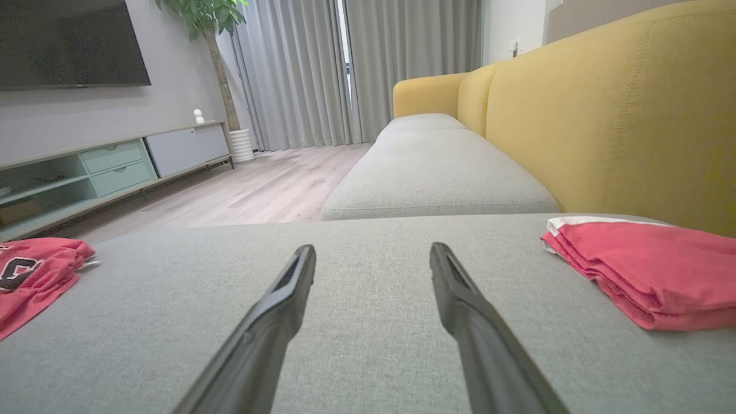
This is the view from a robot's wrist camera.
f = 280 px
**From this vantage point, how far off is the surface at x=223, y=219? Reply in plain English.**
The range from the camera to the surface at x=223, y=219 is 167.3 cm.

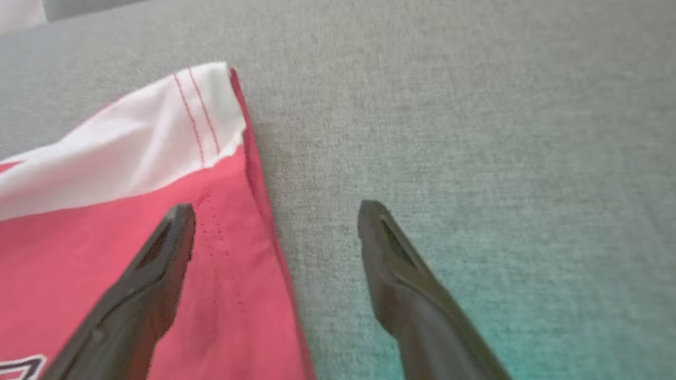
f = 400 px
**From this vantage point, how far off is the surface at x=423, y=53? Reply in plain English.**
The range from the camera to the surface at x=423, y=53 is 16.4 cm.

